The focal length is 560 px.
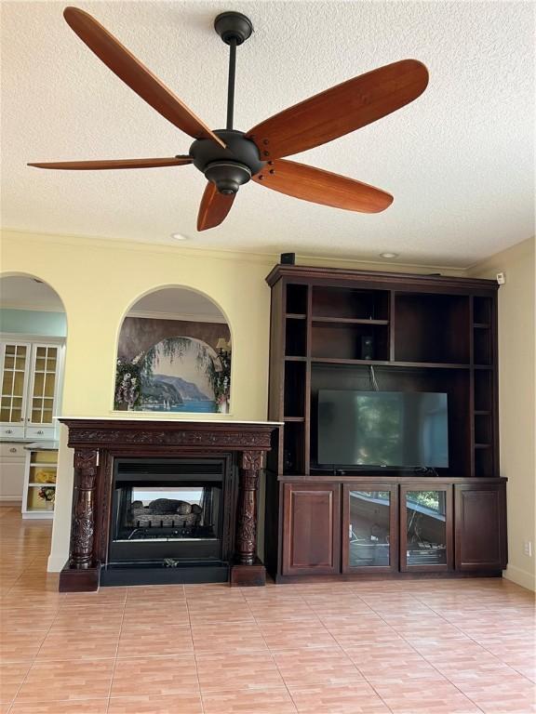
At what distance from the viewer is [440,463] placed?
464 cm

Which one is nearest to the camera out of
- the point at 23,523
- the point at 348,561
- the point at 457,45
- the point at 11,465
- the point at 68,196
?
the point at 457,45

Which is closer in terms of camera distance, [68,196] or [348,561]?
[68,196]

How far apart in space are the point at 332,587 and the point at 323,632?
0.95 meters

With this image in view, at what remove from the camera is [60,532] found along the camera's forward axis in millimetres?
4363

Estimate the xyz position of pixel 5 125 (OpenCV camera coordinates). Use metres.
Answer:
(-1.30, -1.15, 2.76)

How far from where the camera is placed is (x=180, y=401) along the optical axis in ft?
23.8

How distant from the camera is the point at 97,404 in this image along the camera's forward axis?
14.9 feet

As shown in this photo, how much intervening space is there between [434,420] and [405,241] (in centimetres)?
151

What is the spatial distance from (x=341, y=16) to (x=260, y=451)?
3.00 metres

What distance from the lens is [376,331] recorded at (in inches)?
194

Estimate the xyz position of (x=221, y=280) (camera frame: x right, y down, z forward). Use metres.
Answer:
(-0.40, -0.67, 4.84)

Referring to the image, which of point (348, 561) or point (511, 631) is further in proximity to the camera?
point (348, 561)

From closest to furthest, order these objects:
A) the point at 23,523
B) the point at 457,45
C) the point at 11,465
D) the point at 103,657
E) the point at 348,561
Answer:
the point at 457,45
the point at 103,657
the point at 348,561
the point at 23,523
the point at 11,465

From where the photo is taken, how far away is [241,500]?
4.27 meters

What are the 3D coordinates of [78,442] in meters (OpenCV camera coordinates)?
(-1.36, 0.61, 4.00)

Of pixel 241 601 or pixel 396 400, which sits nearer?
pixel 241 601

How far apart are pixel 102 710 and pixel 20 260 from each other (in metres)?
3.37

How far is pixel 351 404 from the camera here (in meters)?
4.55

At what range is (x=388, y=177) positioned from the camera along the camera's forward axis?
10.6 feet

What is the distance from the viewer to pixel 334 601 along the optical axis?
3.86m

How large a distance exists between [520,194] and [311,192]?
1.97 meters

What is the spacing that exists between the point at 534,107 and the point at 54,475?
20.3ft
